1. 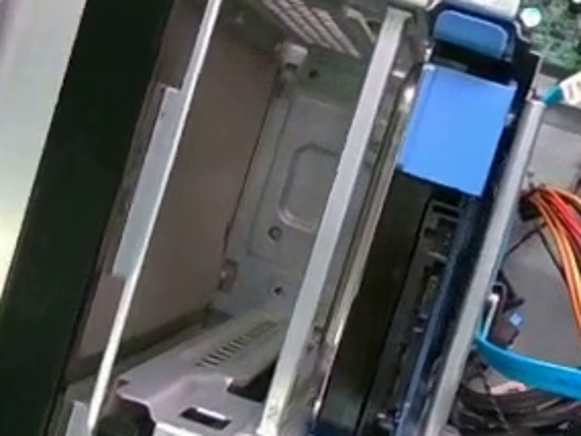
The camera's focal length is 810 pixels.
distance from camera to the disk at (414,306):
0.191 m.
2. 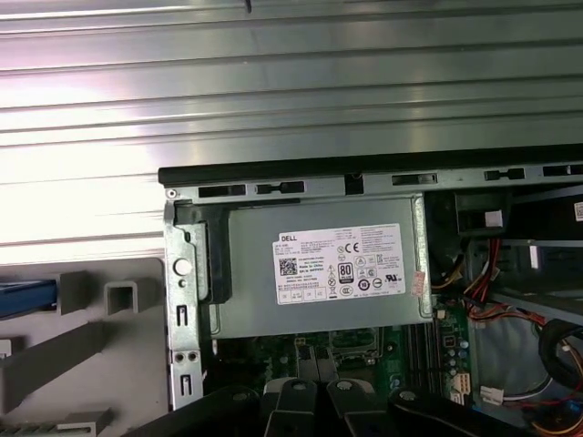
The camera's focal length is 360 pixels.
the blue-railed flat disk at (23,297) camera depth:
0.285 m.
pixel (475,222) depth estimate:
0.224 m.
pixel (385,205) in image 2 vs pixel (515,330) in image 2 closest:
Pixel (385,205) in image 2.
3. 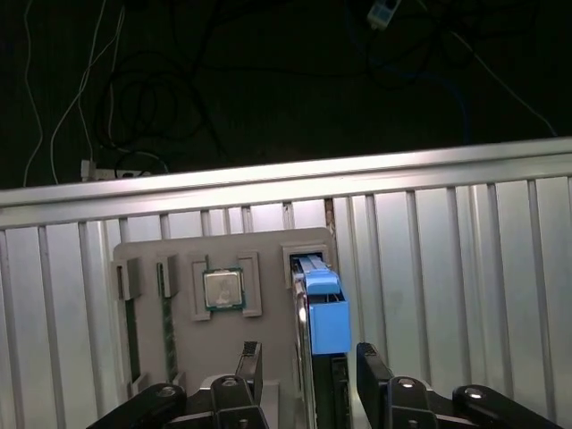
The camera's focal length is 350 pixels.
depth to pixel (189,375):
0.333 m.
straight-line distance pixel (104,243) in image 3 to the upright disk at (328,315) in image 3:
0.255 m.
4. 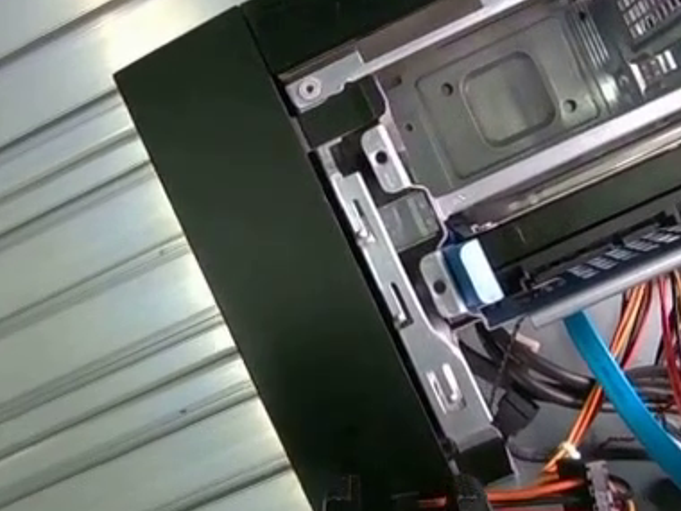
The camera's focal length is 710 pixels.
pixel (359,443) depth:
0.171 m.
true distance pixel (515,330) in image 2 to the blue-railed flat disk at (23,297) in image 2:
0.459 m.
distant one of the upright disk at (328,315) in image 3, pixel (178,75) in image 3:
Pixel (178,75) in image 3.
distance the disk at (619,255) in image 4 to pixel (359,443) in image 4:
0.083 m.
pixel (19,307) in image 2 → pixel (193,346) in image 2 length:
0.180 m.
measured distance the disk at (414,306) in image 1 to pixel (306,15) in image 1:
0.114 m.
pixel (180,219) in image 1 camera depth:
0.274 m.
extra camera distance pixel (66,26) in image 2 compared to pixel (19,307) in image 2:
0.099 m.
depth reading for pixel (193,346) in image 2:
0.197 m.
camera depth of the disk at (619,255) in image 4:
0.184 m.
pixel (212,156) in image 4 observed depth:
0.169 m.
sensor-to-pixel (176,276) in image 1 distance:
0.285 m.
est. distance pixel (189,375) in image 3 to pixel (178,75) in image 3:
1.085 m.
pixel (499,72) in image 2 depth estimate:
0.391 m.
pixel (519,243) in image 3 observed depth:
0.342 m.
